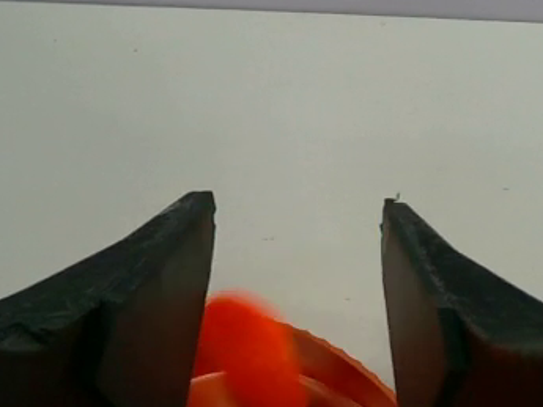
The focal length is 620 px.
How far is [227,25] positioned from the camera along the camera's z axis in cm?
36.5

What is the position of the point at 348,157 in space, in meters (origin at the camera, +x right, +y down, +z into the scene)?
(0.040, -0.024, 0.314)

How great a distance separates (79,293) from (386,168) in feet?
0.770

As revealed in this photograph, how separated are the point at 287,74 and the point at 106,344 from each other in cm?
27.7

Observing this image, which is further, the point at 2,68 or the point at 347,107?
the point at 2,68

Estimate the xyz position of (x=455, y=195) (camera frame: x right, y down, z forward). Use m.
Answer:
(0.089, -0.004, 0.295)

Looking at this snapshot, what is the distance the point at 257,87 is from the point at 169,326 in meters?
0.243

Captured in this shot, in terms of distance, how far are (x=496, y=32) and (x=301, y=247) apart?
16.5 centimetres

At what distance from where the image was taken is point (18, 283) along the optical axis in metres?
0.315

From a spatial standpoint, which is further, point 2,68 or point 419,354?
point 2,68

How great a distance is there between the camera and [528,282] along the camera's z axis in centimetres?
27.2

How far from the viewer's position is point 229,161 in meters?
0.325

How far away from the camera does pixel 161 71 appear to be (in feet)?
1.174

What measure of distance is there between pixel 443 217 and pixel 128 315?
224 mm

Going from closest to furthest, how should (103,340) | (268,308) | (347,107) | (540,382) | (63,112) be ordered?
(540,382), (103,340), (268,308), (347,107), (63,112)

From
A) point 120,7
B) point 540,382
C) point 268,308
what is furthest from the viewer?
point 120,7

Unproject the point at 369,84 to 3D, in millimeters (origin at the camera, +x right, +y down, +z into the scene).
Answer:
(53, -65, 331)

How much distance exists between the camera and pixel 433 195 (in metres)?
0.297

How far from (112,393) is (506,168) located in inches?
10.00

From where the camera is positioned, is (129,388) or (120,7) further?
(120,7)

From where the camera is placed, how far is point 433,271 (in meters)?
0.098

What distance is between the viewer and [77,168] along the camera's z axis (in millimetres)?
338

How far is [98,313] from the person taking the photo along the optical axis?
8.3 centimetres
